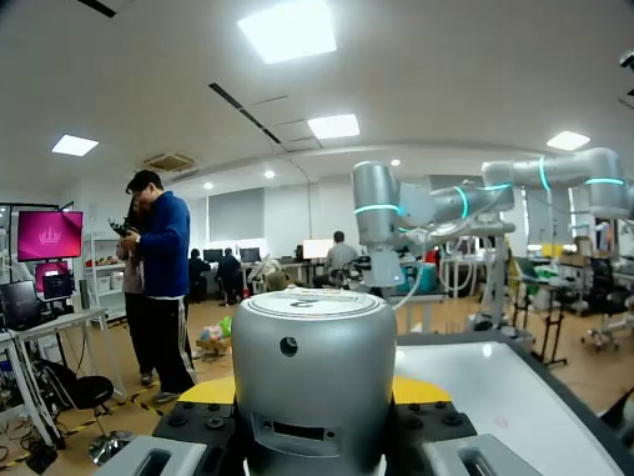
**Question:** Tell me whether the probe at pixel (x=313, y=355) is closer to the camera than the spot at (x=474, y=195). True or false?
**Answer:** true

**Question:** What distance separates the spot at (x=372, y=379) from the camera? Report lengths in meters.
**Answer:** 0.066 m

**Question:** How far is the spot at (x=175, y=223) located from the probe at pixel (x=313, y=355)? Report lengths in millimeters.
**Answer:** 1533 mm

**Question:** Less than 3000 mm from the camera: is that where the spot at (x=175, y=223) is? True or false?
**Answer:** true

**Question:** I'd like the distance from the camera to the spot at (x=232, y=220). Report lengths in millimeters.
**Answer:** 5511 mm

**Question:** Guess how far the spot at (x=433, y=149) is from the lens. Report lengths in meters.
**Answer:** 3.690 m

